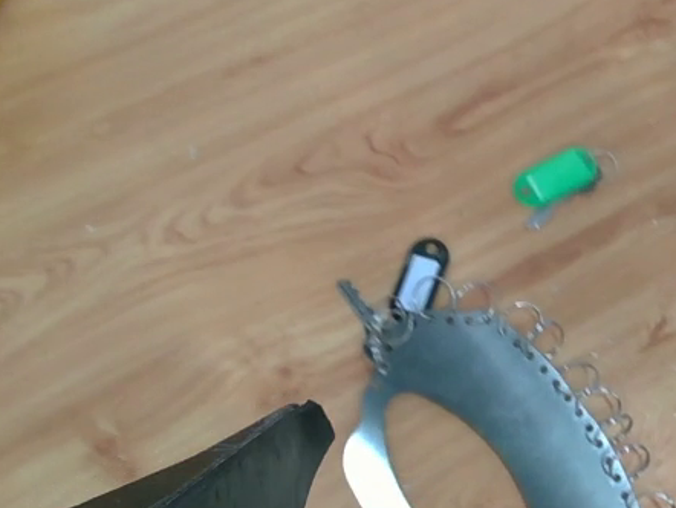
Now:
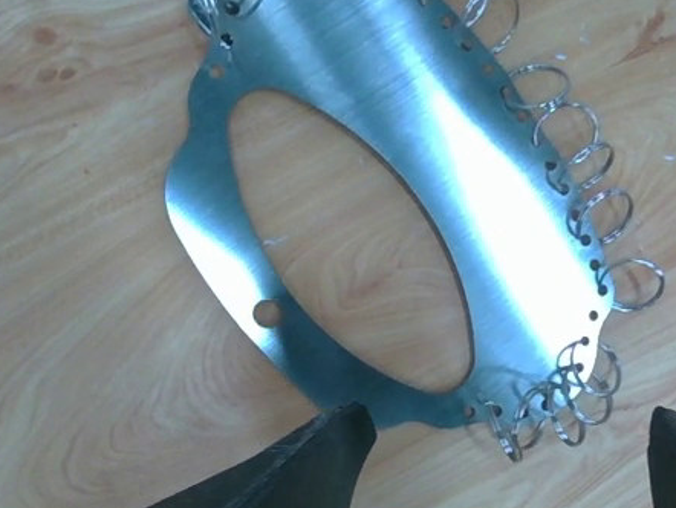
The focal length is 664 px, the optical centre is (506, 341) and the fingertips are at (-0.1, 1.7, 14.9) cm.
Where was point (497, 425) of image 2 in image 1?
out of view
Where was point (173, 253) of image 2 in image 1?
[348, 495]
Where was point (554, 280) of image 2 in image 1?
[595, 507]
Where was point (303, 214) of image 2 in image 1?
[427, 468]
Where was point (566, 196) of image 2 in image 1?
[601, 448]
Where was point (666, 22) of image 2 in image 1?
[668, 324]
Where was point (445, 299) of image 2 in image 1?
out of view
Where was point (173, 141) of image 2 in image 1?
[350, 426]
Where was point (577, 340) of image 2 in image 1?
out of view
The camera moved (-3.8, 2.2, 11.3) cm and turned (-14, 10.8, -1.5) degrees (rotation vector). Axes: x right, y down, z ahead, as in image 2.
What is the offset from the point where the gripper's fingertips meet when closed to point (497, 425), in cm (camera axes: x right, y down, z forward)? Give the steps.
Match in image 1: out of view, so can't triangulate
Depth by eye ≈ 23.5 cm
Right of the camera = (x - centre x) · depth / focal length = (497 - 506) · 23.5 / 664 = -0.3 cm
Down from the camera = (y - centre y) · depth / focal length = (425 - 341) · 23.5 / 664 = 3.0 cm
Offset = (right, down, depth) - fingertips = (-0.3, 3.0, 23.5) - (-0.1, 1.7, 14.9) = (-0.2, 1.3, 8.6) cm
Between the fingers? no
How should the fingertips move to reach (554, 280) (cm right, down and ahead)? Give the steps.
Match in image 1: (595, 507)
Lens distortion: small
Corrected for the turn = (595, 507) rotated by (14, -10.8, 1.5) degrees = (466, 341)
Shift in x = 466 - 554 = -88 px
Pixels from centre = 466 - 506 = -40 px
Depth = (focal length · move right - pixels from centre · move ahead) / shift = (664 · (-3.8) - (-40) · 11.3) / (-88) = (-2523.2 - (-452)) / (-88) = -2071.2 / (-88) = 23.5 cm
Right of the camera = (x - centre x) · depth / focal length = (554 - 506) · 23.5 / 664 = 1.7 cm
Down from the camera = (y - centre y) · depth / focal length = (280 - 341) · 23.5 / 664 = -2.2 cm
Offset = (right, down, depth) - fingertips = (1.7, -2.2, 23.5) - (-0.1, 1.7, 14.9) = (1.8, -3.9, 8.6) cm
Between the fingers? no
